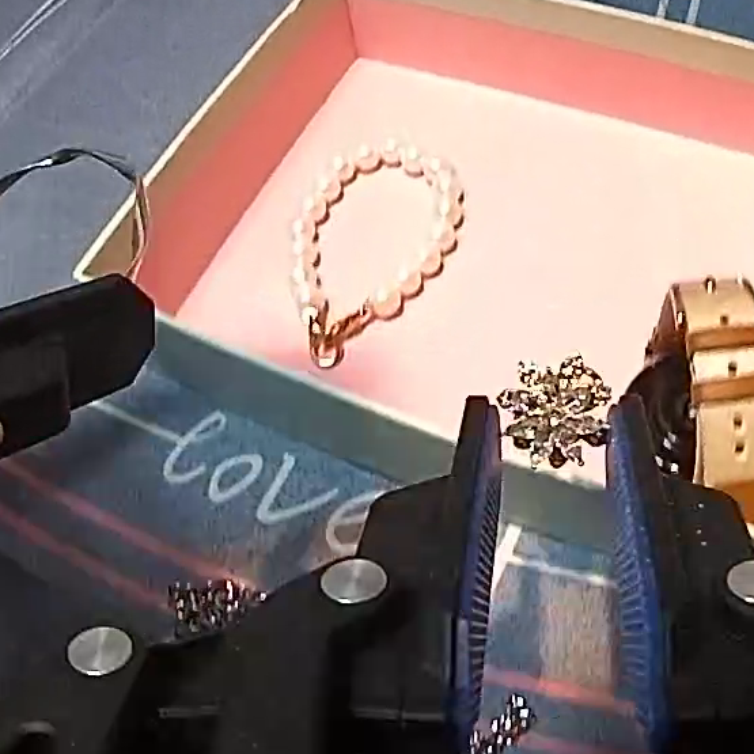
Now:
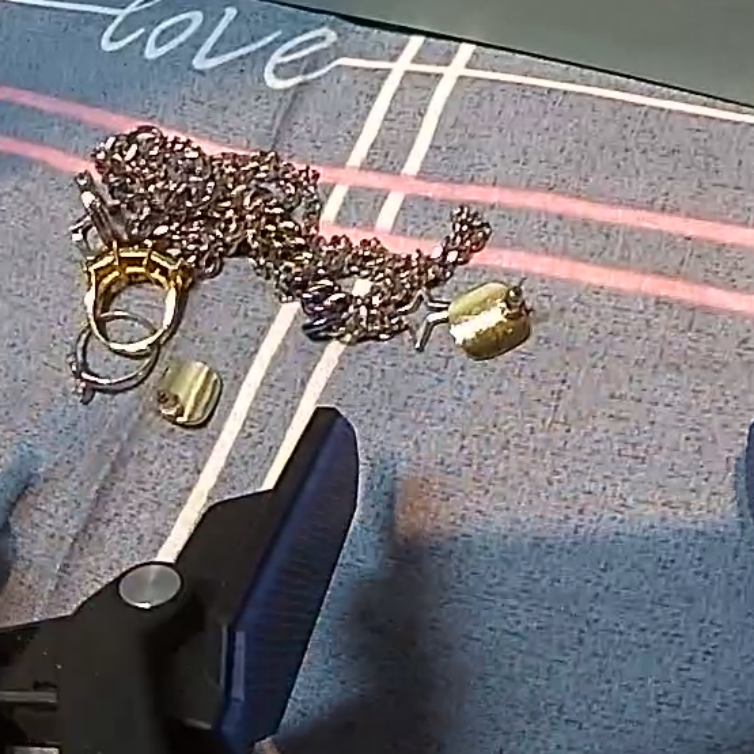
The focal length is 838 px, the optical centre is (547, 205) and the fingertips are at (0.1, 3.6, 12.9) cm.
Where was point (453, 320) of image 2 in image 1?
out of view
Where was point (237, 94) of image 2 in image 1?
[300, 551]
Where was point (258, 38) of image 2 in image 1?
[317, 494]
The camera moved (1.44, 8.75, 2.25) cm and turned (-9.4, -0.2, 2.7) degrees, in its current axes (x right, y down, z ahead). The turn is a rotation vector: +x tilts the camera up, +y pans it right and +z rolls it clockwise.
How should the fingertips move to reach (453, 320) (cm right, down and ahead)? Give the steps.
Same point in image 1: out of view, so can't triangulate
Depth by eye ≈ 15.6 cm
Right of the camera = (x − centre x) × depth ÷ focal length = (453 − 547) × 15.6 ÷ 838 = -1.7 cm
Down from the camera = (y − centre y) × depth ÷ focal length = (320 − 205) × 15.6 ÷ 838 = 2.1 cm
From the fingertips = (right, down, depth) − fingertips = (-1.7, 2.1, 15.6) − (0.1, 3.6, 12.9) = (-1.8, -1.5, 2.7) cm
Is that point where the fingertips would close? no
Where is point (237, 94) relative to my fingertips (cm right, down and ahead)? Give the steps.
Same point in image 1: (300, 551)
Lens distortion: too large to triangulate
Depth by eye ≈ 19.2 cm
Right of the camera ≈ -7.5 cm
Down from the camera ≈ -2.7 cm
From the fingertips = (right, down, depth) − fingertips = (-7.5, -2.7, 19.2) − (0.1, 3.6, 12.9) = (-7.6, -6.3, 6.3) cm
Is that point where the fingertips would close? no
